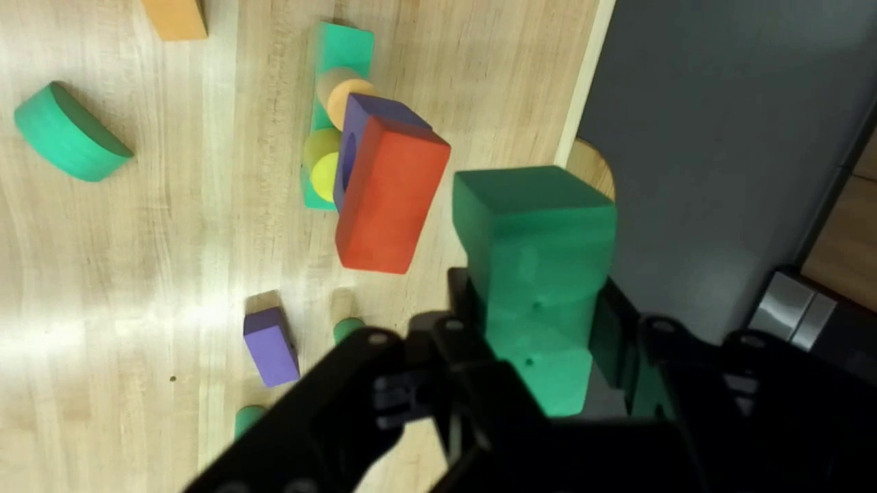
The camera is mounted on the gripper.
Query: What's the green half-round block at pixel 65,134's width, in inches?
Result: 2.0 inches
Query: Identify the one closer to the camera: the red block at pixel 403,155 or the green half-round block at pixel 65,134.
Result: the red block
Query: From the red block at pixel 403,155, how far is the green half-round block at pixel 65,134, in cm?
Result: 30.9 centimetres
